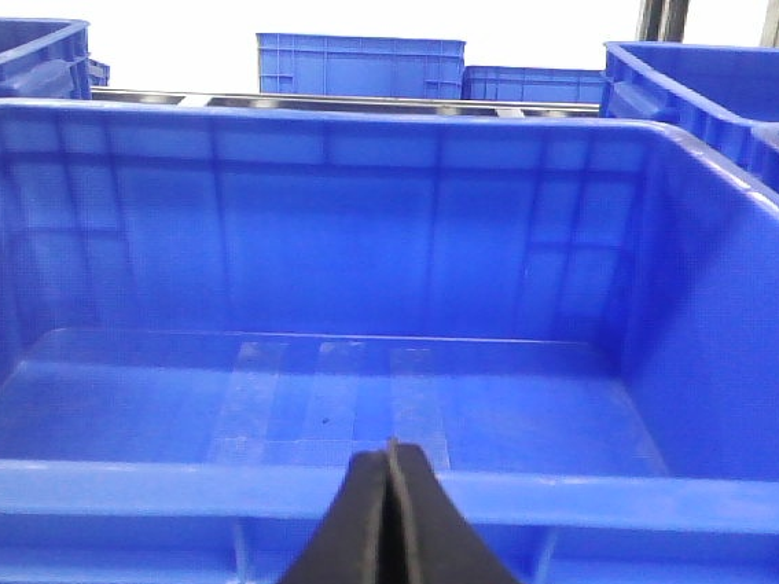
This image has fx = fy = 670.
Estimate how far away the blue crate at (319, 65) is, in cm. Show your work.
True size ≈ 33.8 cm
Edge pixels: (260, 62), (462, 70)
Size in pixels = √((462 − 260)² + (70 − 62)²) = 202 px
Distance = focal length × true size ÷ size in pixels = 670 × 33.8 ÷ 202 = 112.1 cm
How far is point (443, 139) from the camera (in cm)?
39.4
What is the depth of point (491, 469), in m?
0.358
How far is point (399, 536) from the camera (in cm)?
9.0
